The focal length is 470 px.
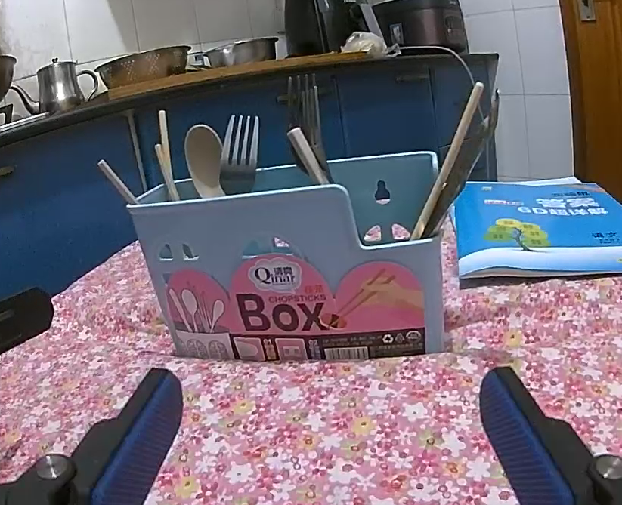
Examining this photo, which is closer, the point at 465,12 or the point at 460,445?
the point at 460,445

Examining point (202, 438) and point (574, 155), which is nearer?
point (202, 438)

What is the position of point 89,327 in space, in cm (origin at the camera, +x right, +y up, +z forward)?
(-19.3, -6.5, 36.9)

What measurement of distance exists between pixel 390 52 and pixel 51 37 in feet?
2.810

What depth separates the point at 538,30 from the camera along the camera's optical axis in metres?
1.243

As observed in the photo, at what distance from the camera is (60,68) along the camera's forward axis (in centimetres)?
90.4

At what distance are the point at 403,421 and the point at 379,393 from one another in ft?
0.087

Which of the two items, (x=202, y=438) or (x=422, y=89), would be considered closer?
(x=202, y=438)

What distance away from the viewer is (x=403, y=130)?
3.717 ft

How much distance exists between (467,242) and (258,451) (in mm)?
256

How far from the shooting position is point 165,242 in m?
0.276

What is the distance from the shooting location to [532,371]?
22.0cm

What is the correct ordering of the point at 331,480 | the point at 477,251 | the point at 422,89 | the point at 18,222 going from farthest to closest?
the point at 422,89, the point at 18,222, the point at 477,251, the point at 331,480

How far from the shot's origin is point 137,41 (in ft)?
3.626

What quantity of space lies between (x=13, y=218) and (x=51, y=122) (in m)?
0.147

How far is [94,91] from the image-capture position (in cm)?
100.3

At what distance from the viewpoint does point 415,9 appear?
1273 millimetres

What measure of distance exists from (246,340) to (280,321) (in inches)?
1.21

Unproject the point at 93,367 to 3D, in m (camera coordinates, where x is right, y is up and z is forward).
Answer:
(-0.158, -0.082, 0.302)

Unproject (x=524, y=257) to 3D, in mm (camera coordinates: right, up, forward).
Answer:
(164, -4, 332)

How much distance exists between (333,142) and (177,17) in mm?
641

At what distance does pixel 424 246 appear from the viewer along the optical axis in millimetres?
241

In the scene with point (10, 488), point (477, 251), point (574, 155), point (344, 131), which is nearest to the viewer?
point (10, 488)
